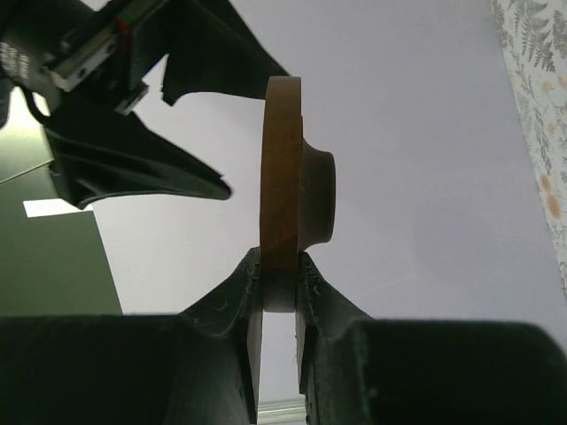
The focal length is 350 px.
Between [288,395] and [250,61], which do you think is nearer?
[250,61]

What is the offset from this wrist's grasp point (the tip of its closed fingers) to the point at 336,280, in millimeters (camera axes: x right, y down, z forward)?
(105, 110, 543)

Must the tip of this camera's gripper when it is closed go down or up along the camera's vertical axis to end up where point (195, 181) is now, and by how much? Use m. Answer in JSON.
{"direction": "up", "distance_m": 0.035}

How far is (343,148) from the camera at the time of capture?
25.89 inches

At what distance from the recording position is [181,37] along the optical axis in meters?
0.204

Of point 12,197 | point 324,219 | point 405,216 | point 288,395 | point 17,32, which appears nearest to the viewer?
point 324,219

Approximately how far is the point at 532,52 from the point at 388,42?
0.745ft

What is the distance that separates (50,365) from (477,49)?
0.719 metres

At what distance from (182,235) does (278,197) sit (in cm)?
63.4

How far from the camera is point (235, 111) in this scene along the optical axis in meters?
0.651

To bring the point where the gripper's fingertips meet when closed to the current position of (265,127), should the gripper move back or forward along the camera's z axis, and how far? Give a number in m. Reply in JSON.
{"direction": "back", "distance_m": 0.038}

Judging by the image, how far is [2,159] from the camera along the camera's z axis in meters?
1.080

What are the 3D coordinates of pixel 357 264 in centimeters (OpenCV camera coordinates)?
(14.3, 9.5, 67.8)

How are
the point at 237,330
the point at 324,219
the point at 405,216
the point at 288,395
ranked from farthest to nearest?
the point at 288,395
the point at 405,216
the point at 324,219
the point at 237,330

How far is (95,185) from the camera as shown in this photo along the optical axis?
184 mm

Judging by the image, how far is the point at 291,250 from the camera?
0.369 ft

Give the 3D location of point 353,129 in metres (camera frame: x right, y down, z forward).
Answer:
(0.130, -0.162, 0.649)

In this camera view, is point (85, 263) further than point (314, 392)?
Yes

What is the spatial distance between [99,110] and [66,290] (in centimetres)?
172.3

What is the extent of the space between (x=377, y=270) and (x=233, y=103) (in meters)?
0.423

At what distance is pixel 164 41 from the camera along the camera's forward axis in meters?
0.200

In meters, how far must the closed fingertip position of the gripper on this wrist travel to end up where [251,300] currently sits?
0.056

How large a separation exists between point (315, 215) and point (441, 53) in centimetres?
59.9

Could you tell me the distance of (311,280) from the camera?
4.26 inches

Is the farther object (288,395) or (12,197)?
(12,197)

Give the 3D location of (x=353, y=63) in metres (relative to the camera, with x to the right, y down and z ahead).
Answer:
(0.126, -0.282, 0.635)

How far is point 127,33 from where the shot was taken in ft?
0.532
